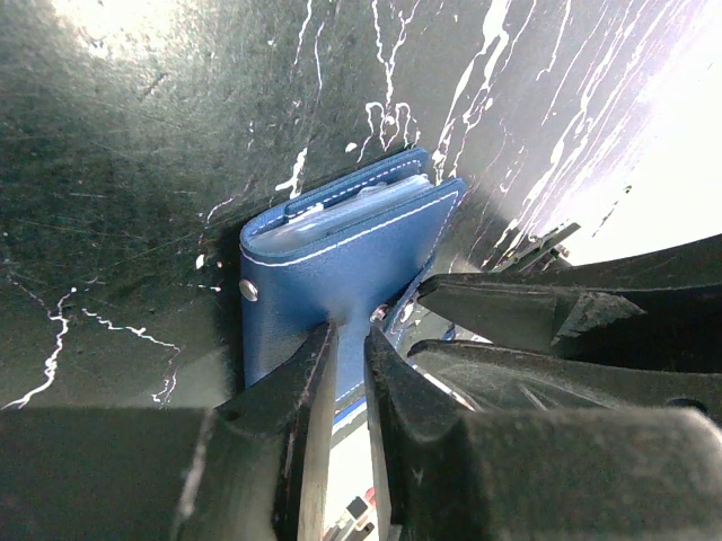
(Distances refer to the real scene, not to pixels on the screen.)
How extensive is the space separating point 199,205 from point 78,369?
0.157 ft

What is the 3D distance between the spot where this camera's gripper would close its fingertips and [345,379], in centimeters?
4.5

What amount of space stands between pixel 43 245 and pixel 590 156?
1.210ft

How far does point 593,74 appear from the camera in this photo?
0.227 m

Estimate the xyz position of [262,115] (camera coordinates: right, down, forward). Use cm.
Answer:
(-1.9, -3.3, 9.3)

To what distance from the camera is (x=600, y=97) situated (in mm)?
261

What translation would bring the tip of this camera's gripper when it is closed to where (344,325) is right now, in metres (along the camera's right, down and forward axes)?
(-0.001, -0.001, 0.003)

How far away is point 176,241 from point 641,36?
27.7 centimetres

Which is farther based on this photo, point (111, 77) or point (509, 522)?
point (111, 77)

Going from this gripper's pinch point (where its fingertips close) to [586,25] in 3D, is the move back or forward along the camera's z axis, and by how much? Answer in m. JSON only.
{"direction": "forward", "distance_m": 0.032}

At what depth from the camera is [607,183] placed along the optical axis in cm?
48.9

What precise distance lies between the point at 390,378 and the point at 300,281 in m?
0.036

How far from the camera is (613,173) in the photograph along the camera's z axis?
1.538 feet

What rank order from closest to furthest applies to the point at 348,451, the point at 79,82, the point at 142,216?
the point at 79,82 → the point at 142,216 → the point at 348,451

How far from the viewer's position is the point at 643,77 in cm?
30.4

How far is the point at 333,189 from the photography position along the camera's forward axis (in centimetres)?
12.3

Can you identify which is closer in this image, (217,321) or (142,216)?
(142,216)

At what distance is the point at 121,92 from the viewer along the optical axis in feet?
0.230

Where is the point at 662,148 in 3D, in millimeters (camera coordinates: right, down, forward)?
(410, -166, 578)

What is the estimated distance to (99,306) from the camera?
0.094 meters

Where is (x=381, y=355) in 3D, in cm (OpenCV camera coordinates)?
(0.7, 2.0, 11.0)

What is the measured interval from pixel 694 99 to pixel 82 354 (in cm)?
68.8

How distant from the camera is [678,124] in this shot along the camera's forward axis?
0.555 m

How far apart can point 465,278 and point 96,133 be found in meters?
0.127

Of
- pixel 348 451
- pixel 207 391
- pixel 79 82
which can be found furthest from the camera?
pixel 348 451

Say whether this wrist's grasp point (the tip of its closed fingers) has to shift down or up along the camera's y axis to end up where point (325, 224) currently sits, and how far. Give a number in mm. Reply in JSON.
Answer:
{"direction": "up", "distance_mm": 32}
